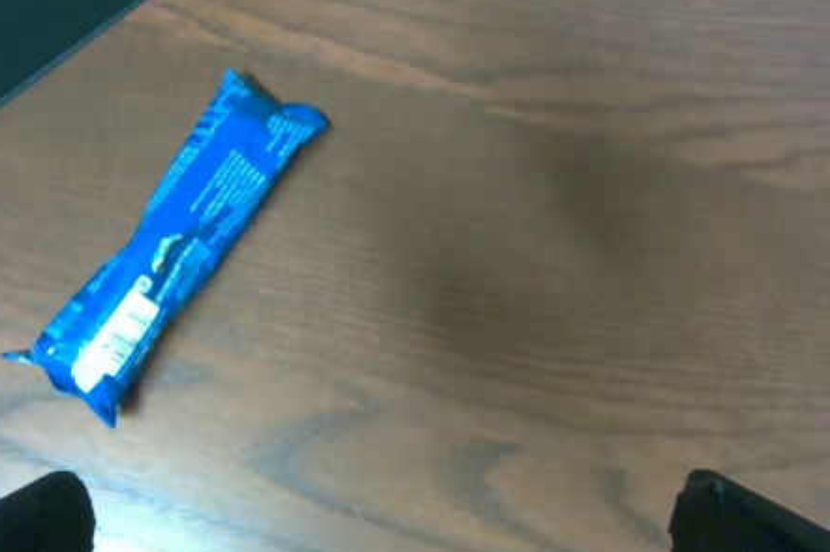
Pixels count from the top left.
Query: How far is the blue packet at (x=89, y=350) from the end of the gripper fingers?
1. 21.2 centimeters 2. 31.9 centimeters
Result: 1
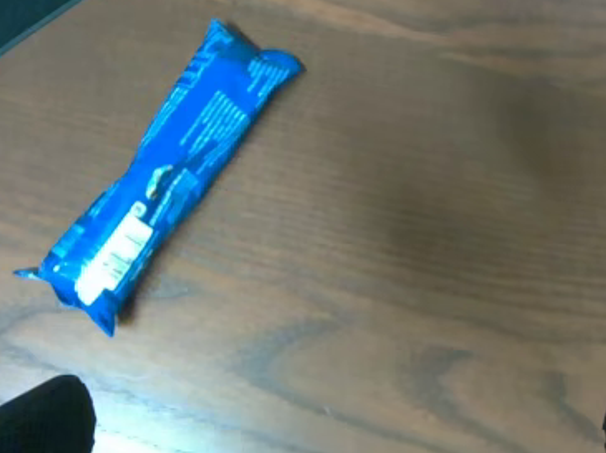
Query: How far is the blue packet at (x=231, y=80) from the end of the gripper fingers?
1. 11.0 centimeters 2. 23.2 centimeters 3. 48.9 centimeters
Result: 2
